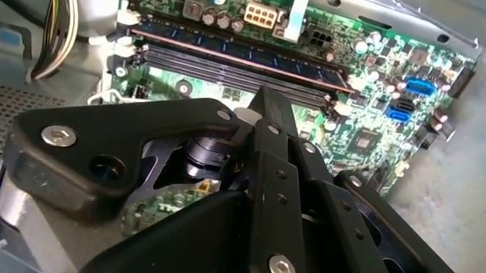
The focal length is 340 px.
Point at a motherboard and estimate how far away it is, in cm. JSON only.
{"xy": [371, 89], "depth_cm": 24.7}
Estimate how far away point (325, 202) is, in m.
0.091
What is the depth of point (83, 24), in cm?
22.3
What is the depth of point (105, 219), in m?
0.068
